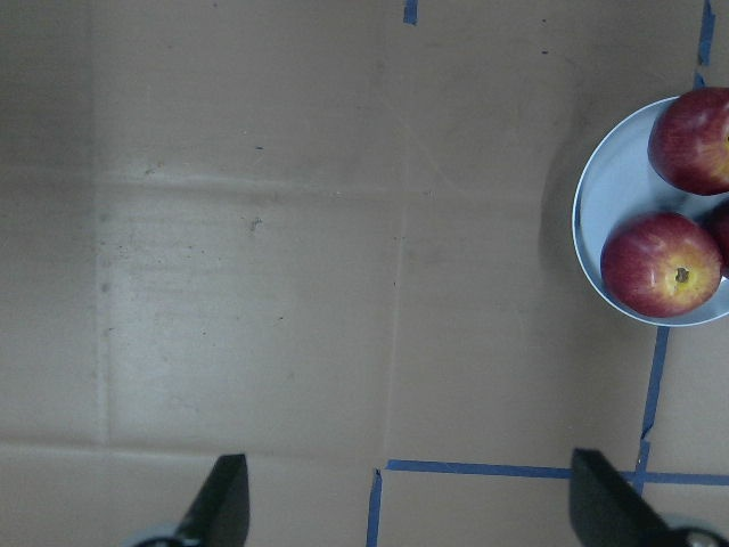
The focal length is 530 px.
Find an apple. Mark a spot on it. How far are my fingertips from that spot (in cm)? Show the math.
Where the fingertips would meet: pixel (406, 465), depth ≈ 16.0 cm
Apple: pixel (658, 261), depth ≈ 37.5 cm
Forward = object depth - fingertip depth = 37.5 - 16.0 = 21.5 cm
Right of the fingertips ≈ 19.6 cm
Down from the fingertips ≈ -6.8 cm
Distance = √(forward² + right² + down²) = √(21.5² + 19.6² + (-6.8)²) = 29.9 cm
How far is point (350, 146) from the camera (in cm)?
42.4
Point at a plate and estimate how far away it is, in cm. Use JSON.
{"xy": [619, 188], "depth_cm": 42.8}
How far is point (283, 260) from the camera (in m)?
0.438
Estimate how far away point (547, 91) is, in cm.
41.9
